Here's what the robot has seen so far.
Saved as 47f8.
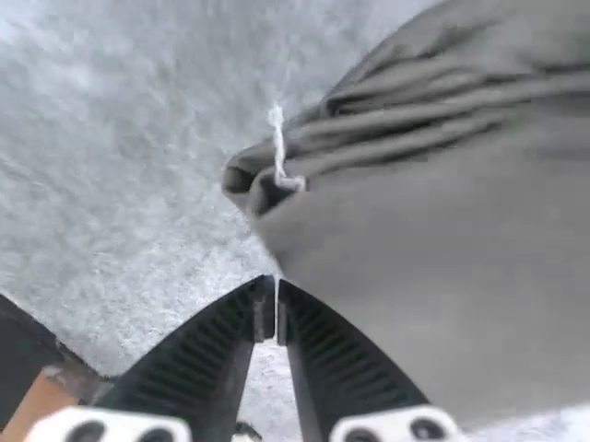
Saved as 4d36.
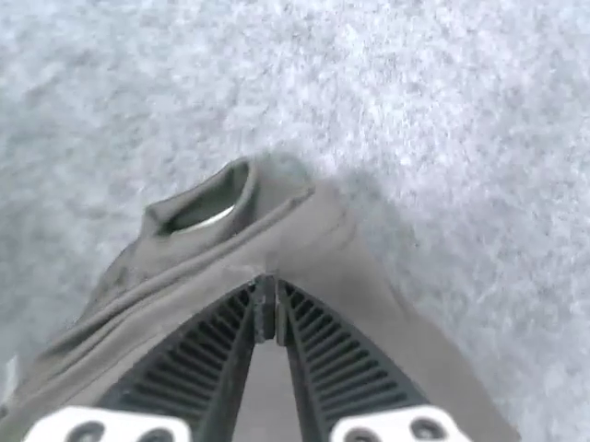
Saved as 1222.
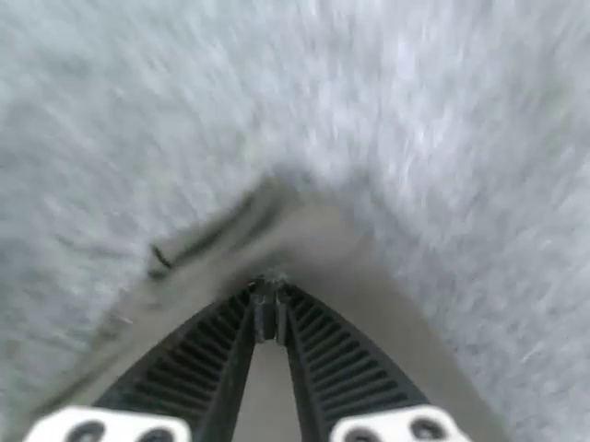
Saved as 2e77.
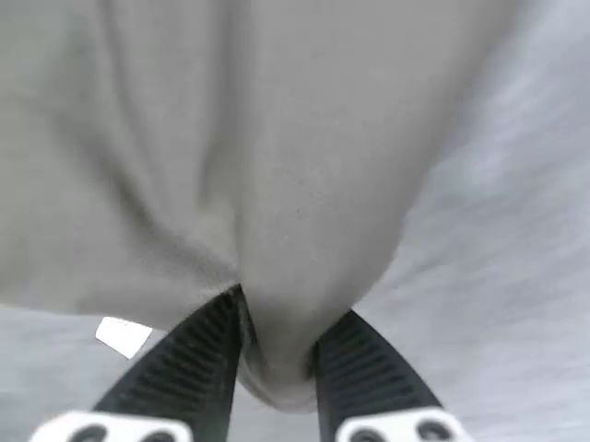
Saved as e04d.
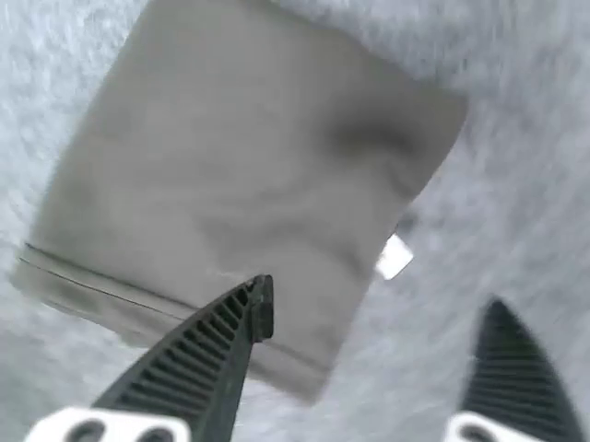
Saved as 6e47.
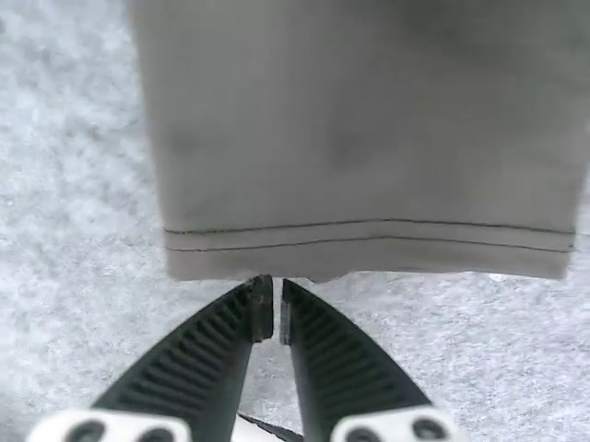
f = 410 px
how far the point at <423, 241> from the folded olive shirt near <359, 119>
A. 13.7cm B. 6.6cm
B.
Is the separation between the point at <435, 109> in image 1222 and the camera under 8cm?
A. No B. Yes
A.
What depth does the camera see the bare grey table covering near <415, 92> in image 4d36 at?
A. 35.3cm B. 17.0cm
B.
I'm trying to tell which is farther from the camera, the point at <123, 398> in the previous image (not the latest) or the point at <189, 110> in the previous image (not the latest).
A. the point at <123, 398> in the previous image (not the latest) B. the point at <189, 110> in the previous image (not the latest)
B.
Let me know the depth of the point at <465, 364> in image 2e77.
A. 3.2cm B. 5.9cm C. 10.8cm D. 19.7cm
D.
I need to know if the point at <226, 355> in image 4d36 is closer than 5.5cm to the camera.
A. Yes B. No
B.
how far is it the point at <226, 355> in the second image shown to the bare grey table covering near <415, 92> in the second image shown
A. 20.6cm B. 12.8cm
B.
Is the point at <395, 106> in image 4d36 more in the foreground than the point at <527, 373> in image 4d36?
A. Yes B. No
A.
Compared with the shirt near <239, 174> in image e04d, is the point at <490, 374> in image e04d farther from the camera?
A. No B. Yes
A.
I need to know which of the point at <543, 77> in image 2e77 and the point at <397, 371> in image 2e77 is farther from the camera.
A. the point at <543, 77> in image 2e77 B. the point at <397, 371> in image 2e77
A.
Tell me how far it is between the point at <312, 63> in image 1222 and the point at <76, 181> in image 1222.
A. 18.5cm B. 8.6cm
B.
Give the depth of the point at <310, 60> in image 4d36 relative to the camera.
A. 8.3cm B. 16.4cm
B.
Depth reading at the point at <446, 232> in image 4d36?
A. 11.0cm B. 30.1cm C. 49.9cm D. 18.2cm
D.
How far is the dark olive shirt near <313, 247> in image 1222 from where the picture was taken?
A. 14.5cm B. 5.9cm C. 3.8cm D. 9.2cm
A.
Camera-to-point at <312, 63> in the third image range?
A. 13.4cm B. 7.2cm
A.
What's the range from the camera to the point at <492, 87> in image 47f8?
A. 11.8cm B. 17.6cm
A.
